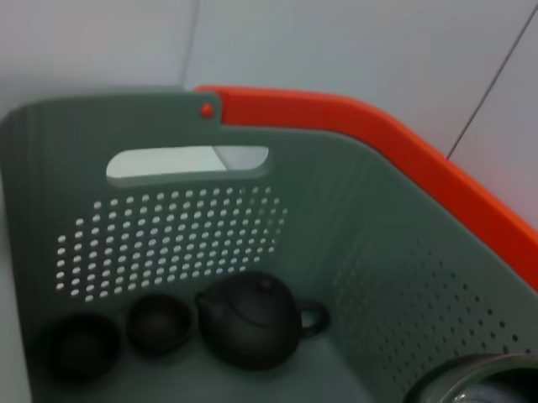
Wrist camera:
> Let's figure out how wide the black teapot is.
72 millimeters
